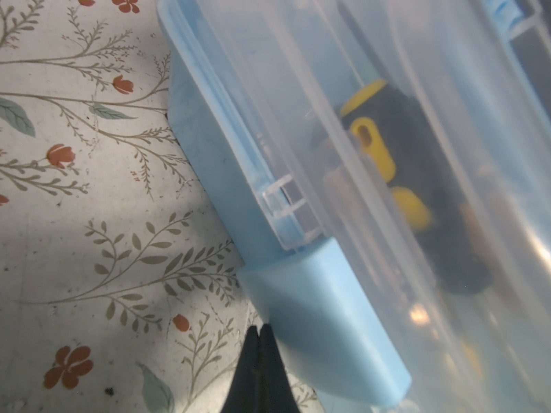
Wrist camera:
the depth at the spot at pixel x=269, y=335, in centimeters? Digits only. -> 8.6
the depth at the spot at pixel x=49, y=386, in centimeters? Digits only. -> 9.2
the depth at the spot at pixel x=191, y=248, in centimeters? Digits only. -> 13.3
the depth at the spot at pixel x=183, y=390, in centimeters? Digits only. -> 11.5
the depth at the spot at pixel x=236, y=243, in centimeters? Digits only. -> 14.1
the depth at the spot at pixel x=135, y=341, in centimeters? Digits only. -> 11.0
